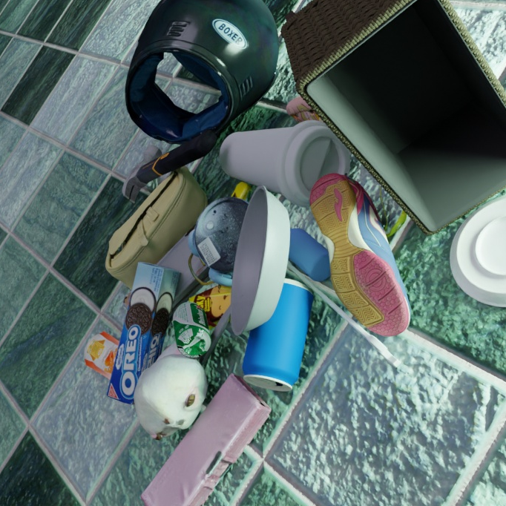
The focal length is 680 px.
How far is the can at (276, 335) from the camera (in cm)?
96.2
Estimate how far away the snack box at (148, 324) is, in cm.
111.2
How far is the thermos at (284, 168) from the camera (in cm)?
109.9
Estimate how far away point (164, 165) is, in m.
1.222
